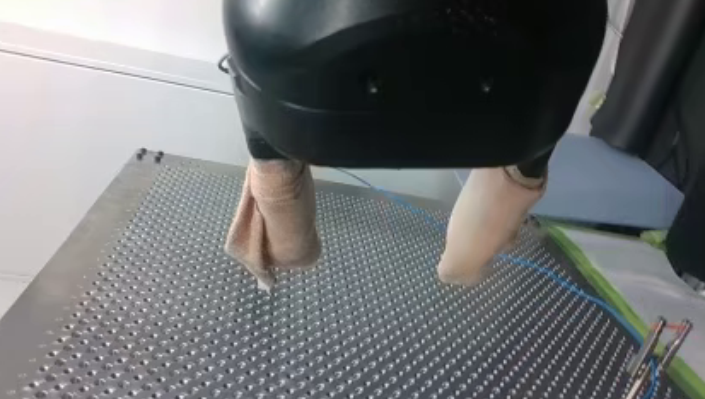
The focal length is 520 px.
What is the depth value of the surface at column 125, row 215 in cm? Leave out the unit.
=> 72.6
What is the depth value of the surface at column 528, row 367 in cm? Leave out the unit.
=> 62.1
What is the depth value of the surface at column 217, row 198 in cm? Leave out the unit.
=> 84.5
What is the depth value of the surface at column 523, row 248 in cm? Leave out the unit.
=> 95.3
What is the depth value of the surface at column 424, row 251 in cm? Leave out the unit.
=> 84.5
